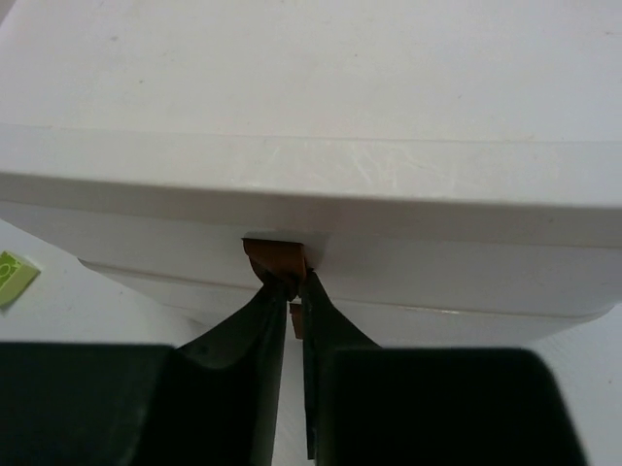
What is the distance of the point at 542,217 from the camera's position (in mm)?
96

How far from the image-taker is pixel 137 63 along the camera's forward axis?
153mm

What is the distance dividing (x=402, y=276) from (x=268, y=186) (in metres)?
0.07

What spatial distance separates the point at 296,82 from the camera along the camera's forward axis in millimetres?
139

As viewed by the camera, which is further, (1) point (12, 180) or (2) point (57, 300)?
(2) point (57, 300)

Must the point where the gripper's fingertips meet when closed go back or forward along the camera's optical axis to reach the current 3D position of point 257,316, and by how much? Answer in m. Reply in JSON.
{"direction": "back", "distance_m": 0.044}

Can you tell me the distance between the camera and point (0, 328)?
364 millimetres

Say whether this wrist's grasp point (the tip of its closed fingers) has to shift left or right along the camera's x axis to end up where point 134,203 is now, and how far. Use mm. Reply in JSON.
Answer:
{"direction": "left", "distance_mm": 51}

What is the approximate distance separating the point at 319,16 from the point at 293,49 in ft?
0.05

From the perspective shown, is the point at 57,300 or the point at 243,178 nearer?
the point at 243,178

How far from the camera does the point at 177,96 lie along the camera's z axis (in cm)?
14.5

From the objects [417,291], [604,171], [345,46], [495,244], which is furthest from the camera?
[417,291]

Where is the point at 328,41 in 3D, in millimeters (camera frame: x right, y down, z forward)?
(6, -74, 142)

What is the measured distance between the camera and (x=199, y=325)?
1.102ft

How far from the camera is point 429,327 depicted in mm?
213

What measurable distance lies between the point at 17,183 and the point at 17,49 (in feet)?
0.27

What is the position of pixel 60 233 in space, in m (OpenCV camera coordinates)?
(-0.115, -0.002, 0.172)

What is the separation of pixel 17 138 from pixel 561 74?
0.18 meters

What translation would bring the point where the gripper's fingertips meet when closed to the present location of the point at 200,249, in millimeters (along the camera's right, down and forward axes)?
(-39, -12, 8)

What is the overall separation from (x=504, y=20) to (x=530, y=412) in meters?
0.15

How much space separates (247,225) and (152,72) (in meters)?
0.08

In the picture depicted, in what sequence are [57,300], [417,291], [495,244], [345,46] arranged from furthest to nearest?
[57,300] → [417,291] → [345,46] → [495,244]

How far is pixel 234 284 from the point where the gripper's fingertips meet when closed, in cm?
5.5

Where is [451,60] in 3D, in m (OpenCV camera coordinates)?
(0.049, -0.063, 0.132)

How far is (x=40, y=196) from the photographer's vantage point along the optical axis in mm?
129

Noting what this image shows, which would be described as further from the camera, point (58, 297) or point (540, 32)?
point (58, 297)

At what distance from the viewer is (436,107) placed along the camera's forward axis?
0.420ft
